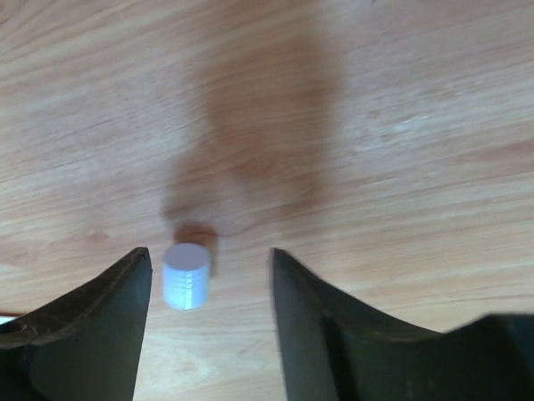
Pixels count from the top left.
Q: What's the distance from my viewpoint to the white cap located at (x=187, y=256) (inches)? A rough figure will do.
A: It's roughly 6 inches from the lens.
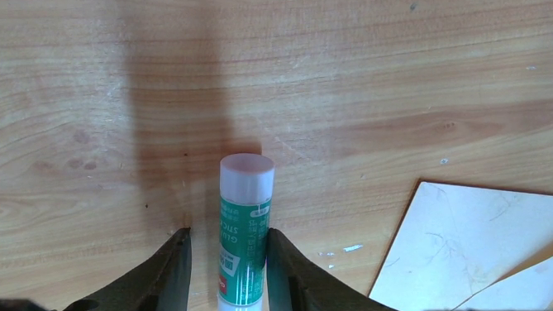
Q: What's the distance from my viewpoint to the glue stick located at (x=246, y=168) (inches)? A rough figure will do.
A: It's roughly 5 inches from the lens.
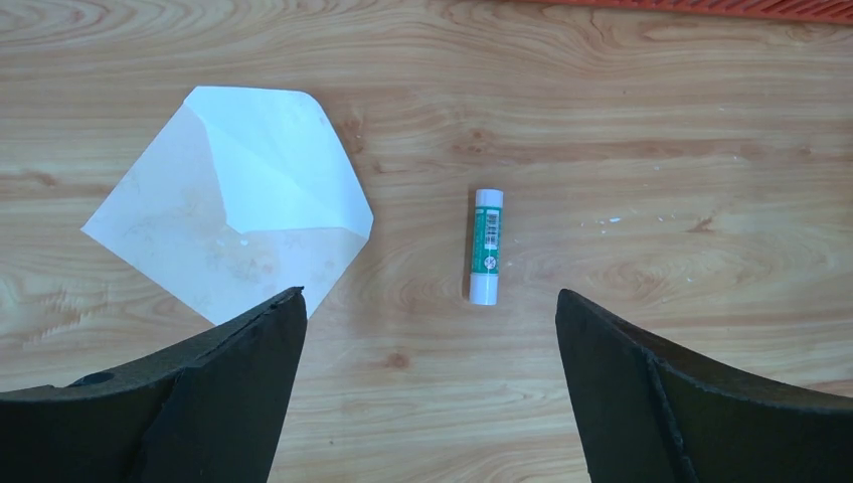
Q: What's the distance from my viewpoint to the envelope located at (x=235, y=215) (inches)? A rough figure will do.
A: It's roughly 12 inches from the lens.
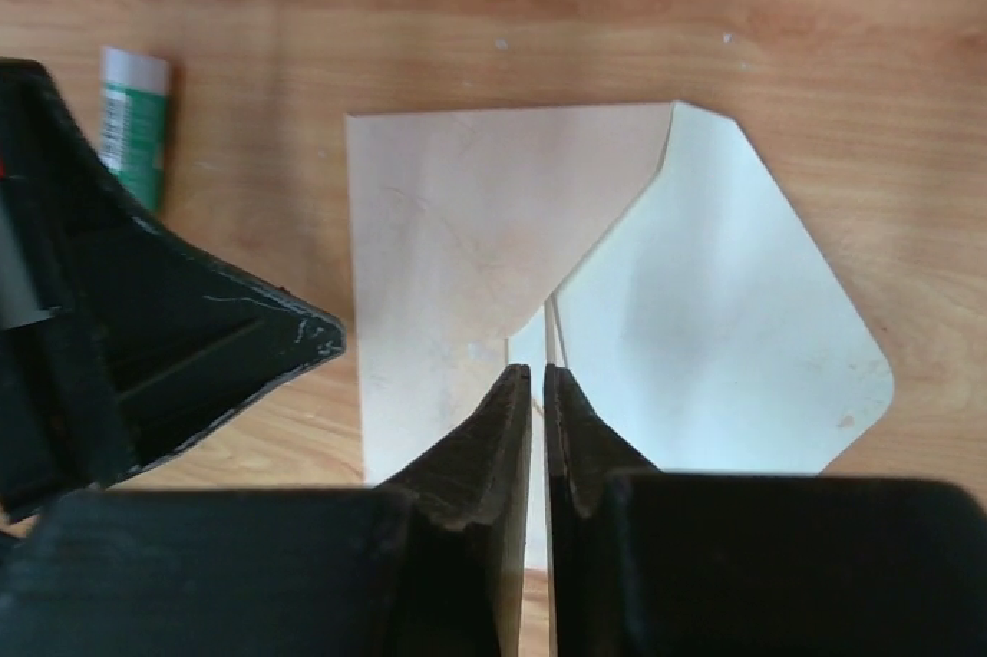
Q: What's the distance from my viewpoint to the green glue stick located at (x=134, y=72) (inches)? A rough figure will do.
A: It's roughly 9 inches from the lens.
